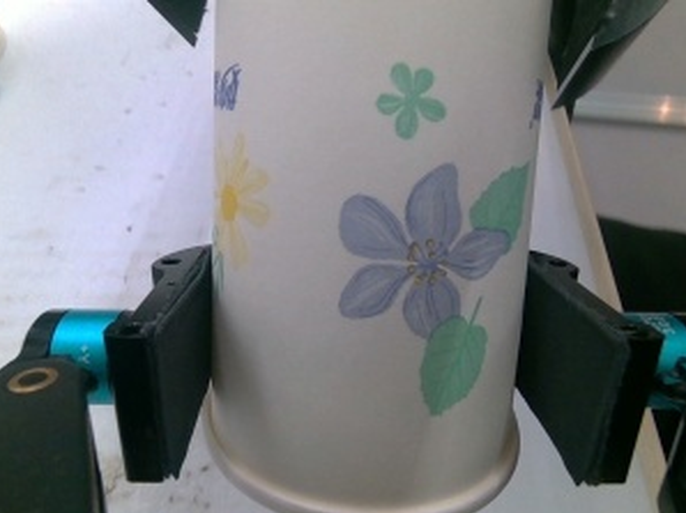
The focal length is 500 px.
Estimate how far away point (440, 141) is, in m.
0.069
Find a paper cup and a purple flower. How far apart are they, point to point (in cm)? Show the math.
Paper cup: pixel (378, 95), depth ≈ 6.8 cm
Purple flower: pixel (420, 256), depth ≈ 7.3 cm
Offset across the image ≈ 2.3 cm
Depth offset = 7.3 - 6.8 = 0.5 cm
Straight-line distance = √(offset across the image² + depth offset²) = √(2.3² + 0.5²) = 2.4 cm
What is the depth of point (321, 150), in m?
0.070
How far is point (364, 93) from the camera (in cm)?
6.8
